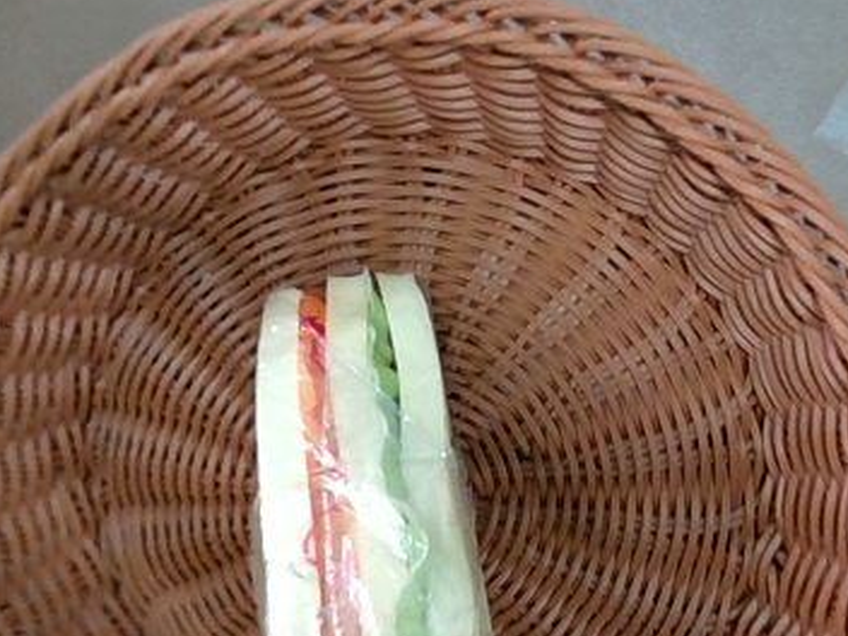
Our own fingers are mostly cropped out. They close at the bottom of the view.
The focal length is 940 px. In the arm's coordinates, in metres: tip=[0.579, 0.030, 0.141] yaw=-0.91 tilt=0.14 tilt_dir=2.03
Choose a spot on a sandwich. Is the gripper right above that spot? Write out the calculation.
Sandwich: at (367, 589)
Spot straight below the gripper: (449, 489)
Gap right in the image ≈ -0.016 m
Gap up in the image ≈ -0.018 m
Image right, in the arm's axes = (cos(yaw), sin(yaw)) = (cos(-0.91), sin(-0.91)) = (0.614, -0.790)
Image up, in the arm's axes = (-sin(yaw), cos(yaw)) = (0.790, 0.614)
Move = gap right × image right + gap up × image up = -0.016 × (0.614, -0.790) + (-0.018) × (0.790, 0.614) = (-0.024, 0.002) m
New position = tip + move = (0.579, 0.030) + (-0.024, 0.002) = (0.555, 0.032) m
Length of the move = √((-0.024)² + 0.002²) = 0.024 m
Lined up (within 0.02 m)? 0.024 ≥ 0.02, so no
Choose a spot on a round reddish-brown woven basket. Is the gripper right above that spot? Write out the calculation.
Round reddish-brown woven basket: at (692, 336)
Spot straight below the gripper: (449, 489)
Gap right in the image ≈ 0.066 m
Gap up in the image ≈ 0.031 m
Image right, in the arm's axes = (cos(yaw), sin(yaw)) = (cos(-0.91), sin(-0.91)) = (0.614, -0.790)
Image up, in the arm's axes = (-sin(yaw), cos(yaw)) = (0.790, 0.614)
Move = gap right × image right + gap up × image up = 0.066 × (0.614, -0.790) + 0.031 × (0.790, 0.614) = (0.065, -0.033) m
New position = tip + move = (0.579, 0.030) + (0.065, -0.033) = (0.644, -0.003) m
Length of the move = √(0.065² + (-0.033)²) = 0.073 m
Lined up (within 0.02 m)? 0.073 ≥ 0.02, so no
